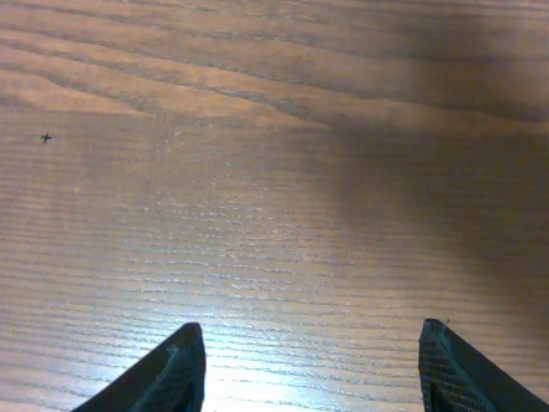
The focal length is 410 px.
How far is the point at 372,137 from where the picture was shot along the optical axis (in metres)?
0.228

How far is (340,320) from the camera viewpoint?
21.5cm

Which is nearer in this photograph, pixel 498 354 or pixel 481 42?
pixel 498 354

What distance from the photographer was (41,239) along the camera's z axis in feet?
0.768

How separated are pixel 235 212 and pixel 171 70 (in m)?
0.093

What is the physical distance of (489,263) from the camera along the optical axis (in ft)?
0.700

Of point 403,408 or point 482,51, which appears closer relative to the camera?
point 403,408

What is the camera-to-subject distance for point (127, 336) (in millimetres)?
223

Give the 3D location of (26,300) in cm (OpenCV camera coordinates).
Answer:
(-13.4, 5.1, 23.0)

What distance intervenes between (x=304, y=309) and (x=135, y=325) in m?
0.091

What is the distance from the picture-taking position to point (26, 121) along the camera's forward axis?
0.245 m

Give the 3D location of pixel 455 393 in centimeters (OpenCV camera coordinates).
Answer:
(3.3, 3.5, 7.1)

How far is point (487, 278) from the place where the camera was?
21.2cm

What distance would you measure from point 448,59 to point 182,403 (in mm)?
231

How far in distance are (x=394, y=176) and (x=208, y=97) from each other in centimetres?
11.6

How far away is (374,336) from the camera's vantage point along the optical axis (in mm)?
213

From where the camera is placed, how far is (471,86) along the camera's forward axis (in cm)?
22.8

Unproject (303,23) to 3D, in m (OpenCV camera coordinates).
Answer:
(0.018, -0.110, 0.241)

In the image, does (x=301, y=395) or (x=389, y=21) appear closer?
(x=301, y=395)

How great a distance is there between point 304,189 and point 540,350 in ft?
0.509

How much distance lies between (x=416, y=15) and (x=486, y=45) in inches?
1.79
